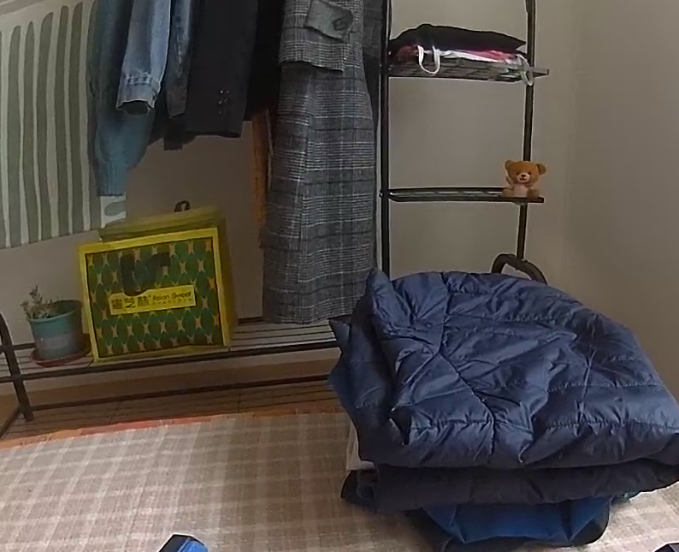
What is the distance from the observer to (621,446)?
353mm

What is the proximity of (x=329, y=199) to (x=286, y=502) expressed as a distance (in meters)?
0.645

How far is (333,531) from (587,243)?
1405 mm

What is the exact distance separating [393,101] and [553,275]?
2.585ft

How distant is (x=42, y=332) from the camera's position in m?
1.137

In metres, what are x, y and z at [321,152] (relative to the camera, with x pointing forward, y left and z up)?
(0.992, 0.038, 0.236)

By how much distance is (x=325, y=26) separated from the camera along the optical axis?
2.884 ft

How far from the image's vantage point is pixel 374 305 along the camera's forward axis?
0.539 metres

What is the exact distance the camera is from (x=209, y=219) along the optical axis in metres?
1.214

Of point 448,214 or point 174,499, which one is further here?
point 448,214

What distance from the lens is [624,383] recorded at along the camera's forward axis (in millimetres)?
408

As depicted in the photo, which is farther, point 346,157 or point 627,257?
point 627,257

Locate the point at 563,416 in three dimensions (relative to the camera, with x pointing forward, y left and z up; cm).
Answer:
(37.2, -17.2, -10.5)

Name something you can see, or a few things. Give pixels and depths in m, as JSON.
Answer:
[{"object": "black clothes rack", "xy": [387, 133], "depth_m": 1.172}, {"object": "teddy bear", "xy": [522, 176], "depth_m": 1.169}, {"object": "yellow box", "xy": [155, 296], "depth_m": 1.107}, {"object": "potted plant", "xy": [56, 325], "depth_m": 1.139}]

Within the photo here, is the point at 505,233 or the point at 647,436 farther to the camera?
the point at 505,233

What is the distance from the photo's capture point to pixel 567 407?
378mm

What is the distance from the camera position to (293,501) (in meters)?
0.499

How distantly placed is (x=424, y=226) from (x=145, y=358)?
89.2 cm
